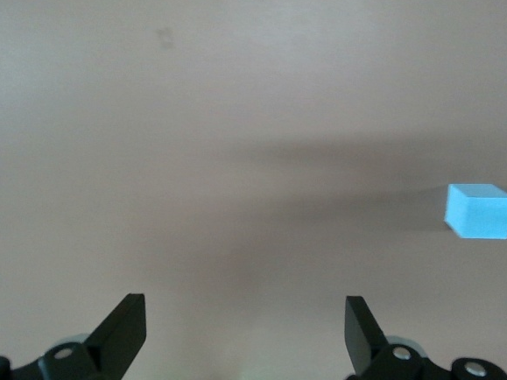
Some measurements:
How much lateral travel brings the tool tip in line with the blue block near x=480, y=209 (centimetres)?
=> 29.3 right
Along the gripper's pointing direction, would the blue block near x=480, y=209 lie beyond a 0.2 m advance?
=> yes
